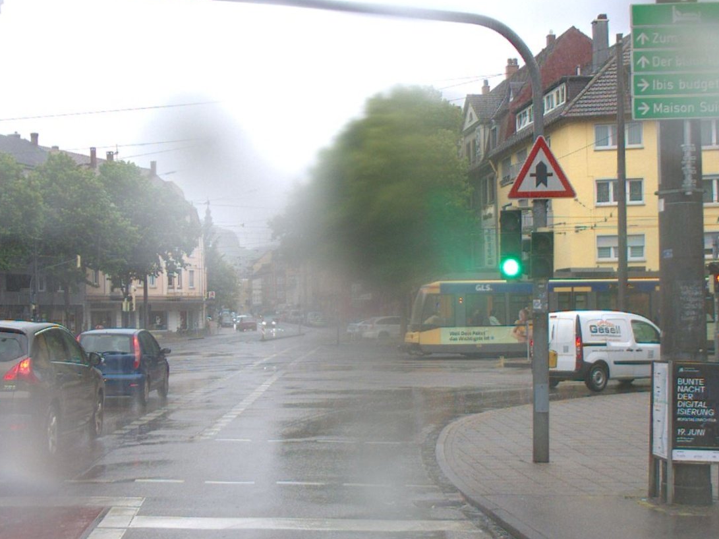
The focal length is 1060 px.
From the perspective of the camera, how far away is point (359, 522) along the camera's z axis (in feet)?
28.6

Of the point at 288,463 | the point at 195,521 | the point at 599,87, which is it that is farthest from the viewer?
the point at 288,463

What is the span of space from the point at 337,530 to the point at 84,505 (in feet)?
7.43

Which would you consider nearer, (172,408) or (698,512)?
(698,512)

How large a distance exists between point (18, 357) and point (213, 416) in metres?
7.41

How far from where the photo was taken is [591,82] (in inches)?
397

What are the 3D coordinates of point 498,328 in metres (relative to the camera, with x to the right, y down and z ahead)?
(5.52, 2.23, 42.67)

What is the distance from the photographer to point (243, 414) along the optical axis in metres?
18.8

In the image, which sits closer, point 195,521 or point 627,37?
point 195,521

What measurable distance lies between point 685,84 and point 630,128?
59 centimetres

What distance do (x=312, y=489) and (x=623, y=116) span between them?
445cm

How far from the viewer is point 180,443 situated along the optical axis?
47.1 feet

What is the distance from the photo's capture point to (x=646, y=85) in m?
9.88

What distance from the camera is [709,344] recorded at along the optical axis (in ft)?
31.7

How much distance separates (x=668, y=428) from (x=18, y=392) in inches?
264

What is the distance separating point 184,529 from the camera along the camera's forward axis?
8128 mm

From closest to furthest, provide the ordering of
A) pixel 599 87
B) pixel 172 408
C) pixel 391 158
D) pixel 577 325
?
1. pixel 599 87
2. pixel 172 408
3. pixel 577 325
4. pixel 391 158

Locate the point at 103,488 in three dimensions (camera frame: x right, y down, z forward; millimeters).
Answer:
(-2471, 2018, 10092)

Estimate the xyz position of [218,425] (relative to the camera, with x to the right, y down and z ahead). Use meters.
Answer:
(-2.30, 2.43, 17.22)

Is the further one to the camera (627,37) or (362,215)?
(362,215)

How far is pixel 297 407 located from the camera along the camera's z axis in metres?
20.3

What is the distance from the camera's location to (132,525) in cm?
823

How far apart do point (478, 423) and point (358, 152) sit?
58.2 m
